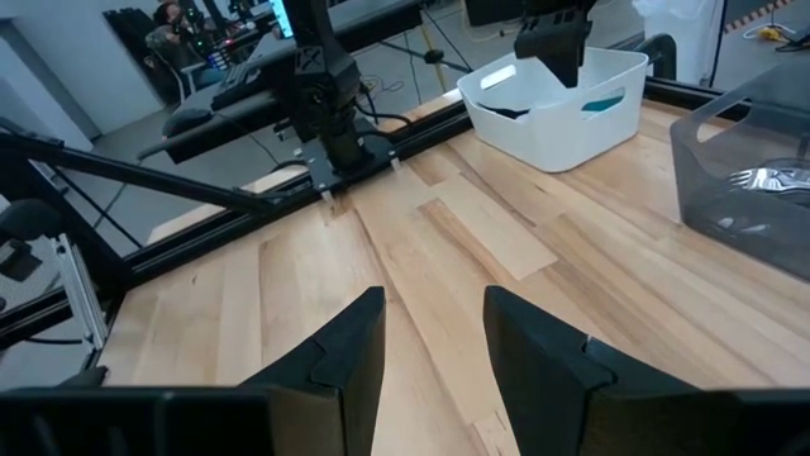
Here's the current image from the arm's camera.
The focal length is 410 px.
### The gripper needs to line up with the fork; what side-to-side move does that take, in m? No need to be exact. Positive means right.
0.26

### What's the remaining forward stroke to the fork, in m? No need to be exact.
0.20

